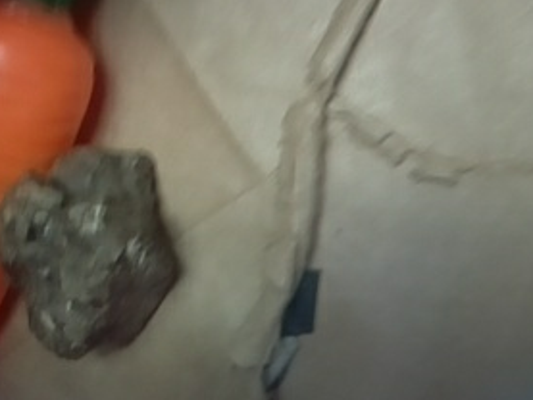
The rock located at 83,239 is roughly 1.2 inches across.
